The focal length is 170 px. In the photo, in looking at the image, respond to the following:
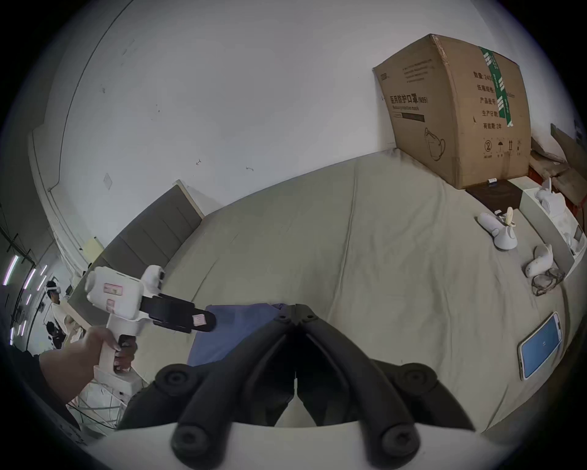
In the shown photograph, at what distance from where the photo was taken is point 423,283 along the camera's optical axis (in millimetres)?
259

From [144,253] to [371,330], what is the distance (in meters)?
1.137

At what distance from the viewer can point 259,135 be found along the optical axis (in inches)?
36.18

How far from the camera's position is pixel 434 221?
13.68 inches

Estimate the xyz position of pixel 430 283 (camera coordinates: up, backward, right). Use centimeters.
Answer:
(-9.0, -25.2, 25.6)

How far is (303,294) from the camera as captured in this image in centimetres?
36.2

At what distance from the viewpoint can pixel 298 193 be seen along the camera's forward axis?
31.77 inches

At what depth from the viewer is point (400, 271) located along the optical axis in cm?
30.2

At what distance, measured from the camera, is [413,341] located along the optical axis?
0.196 meters

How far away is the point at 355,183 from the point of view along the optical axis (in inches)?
25.90

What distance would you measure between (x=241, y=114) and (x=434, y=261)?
112.5cm

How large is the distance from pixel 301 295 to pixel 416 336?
24.2 cm

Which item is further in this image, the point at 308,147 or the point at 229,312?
the point at 308,147

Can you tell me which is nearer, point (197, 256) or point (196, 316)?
point (196, 316)

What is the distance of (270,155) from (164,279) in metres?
0.938

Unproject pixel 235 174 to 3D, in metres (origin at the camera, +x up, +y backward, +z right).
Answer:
(0.411, -1.094, -0.396)

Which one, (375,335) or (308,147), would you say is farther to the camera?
(308,147)

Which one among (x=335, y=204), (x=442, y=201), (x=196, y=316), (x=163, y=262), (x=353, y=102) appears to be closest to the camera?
(x=196, y=316)

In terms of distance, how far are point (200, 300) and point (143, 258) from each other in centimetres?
63.7

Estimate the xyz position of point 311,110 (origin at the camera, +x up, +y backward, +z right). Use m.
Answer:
(0.692, -0.801, 0.103)

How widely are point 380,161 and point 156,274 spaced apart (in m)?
0.948

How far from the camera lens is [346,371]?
0.050 meters

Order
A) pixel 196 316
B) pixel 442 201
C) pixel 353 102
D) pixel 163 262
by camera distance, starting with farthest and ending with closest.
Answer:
pixel 163 262
pixel 353 102
pixel 442 201
pixel 196 316
